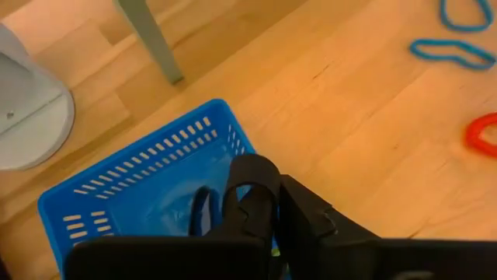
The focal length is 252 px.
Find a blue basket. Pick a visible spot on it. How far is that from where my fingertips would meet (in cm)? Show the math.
Where the fingertips would meet: pixel (274, 186), depth ≈ 11.0 cm
Blue basket: pixel (147, 183), depth ≈ 23.0 cm
Forward = object depth − fingertip depth = 23.0 − 11.0 = 12.0 cm
Right of the fingertips ≈ -10.4 cm
Down from the fingertips ≈ 1.8 cm
Distance = √(forward² + right² + down²) = √(12.0² + (-10.4)² + 1.8²) = 16.0 cm
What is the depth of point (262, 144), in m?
0.24
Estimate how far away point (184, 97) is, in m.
0.25
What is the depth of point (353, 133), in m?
0.24
